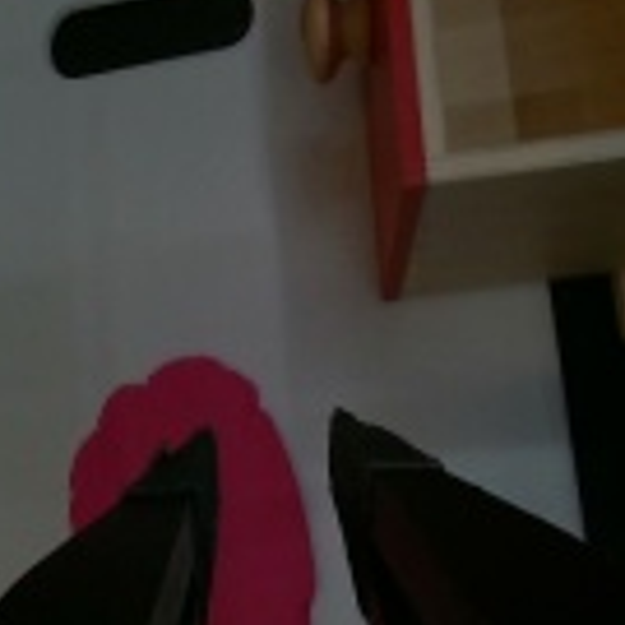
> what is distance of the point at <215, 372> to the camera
0.280 metres, roughly.
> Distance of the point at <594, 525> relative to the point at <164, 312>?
Estimated: 0.172 metres.
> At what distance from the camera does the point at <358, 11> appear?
Estimated at 0.242 metres.
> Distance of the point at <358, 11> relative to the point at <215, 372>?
Roughly 0.111 metres in a straight line.
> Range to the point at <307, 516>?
Roughly 0.271 metres.
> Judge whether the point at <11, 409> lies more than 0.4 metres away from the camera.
No
